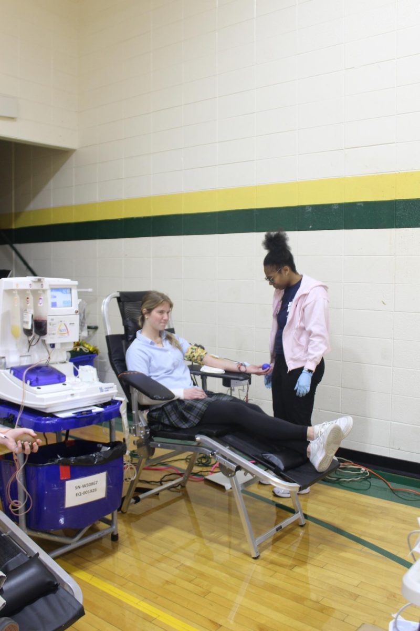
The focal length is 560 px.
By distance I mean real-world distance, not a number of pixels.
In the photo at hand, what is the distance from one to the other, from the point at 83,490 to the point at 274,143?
8.84ft

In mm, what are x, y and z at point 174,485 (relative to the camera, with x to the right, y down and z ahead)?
(-206, 989, 3242)

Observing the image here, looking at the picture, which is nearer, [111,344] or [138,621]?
[138,621]

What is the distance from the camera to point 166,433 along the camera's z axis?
9.21ft

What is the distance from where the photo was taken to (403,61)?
11.0 feet

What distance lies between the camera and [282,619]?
2.04m

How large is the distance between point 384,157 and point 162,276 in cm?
205

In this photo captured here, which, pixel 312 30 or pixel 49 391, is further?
pixel 312 30

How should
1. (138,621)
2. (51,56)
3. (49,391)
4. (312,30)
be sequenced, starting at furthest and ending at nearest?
(51,56) → (312,30) → (49,391) → (138,621)

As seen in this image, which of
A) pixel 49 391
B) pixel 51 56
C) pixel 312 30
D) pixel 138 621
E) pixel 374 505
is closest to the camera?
pixel 138 621

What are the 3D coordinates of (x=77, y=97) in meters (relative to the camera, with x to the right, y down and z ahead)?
(-1.28, -2.11, 5.39)

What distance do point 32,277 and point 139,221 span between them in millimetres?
2330

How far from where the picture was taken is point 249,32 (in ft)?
13.2

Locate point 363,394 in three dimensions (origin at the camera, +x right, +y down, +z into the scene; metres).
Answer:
(1.00, 0.51, 3.62)

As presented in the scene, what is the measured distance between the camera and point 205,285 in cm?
442

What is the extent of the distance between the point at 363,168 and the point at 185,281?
1.68 m

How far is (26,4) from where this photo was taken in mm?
4977

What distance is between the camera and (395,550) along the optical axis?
255 cm

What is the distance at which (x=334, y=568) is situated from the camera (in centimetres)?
240

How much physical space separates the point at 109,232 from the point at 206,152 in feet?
4.25

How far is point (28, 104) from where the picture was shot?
505cm

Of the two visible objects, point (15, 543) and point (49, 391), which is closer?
point (15, 543)

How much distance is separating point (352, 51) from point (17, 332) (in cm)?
270
